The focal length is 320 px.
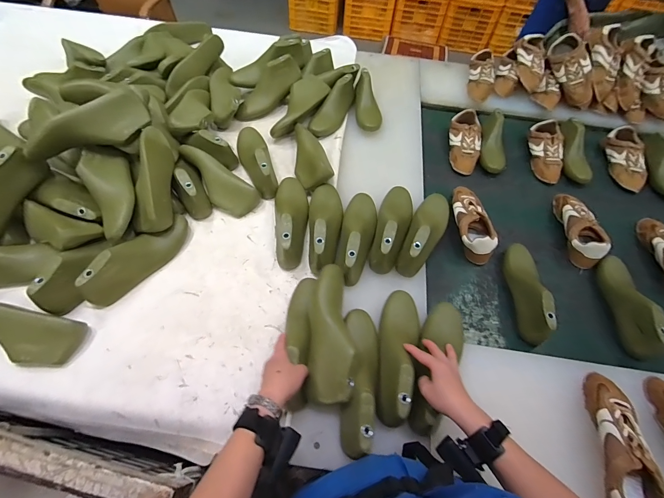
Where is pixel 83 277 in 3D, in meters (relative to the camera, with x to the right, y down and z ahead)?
(-0.465, 0.054, 0.593)

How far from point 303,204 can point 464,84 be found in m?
0.80

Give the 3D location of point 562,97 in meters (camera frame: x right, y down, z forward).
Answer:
(0.793, -0.520, 1.092)

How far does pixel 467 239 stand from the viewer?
0.77 meters

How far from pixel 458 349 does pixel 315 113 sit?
2.415 feet

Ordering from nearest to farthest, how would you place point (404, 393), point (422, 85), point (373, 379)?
point (404, 393) < point (373, 379) < point (422, 85)

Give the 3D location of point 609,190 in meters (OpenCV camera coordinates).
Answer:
(0.868, -0.182, 0.996)

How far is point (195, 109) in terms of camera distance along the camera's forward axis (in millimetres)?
849

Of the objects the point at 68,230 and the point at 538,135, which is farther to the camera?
the point at 538,135

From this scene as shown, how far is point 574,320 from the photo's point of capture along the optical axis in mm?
757

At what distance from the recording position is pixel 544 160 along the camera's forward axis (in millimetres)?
974

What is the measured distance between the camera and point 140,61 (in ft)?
3.30

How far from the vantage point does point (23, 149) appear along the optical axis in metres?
0.63

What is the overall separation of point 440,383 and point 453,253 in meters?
0.39

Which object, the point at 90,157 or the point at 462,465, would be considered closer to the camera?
the point at 462,465

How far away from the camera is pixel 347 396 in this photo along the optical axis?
51.0 centimetres

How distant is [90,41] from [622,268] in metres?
1.81

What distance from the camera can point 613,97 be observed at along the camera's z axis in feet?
3.48

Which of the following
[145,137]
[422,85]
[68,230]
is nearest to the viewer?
[68,230]

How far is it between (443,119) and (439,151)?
14.9cm

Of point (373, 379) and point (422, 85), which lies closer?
point (373, 379)

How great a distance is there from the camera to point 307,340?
557 mm

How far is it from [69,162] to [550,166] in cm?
129.5
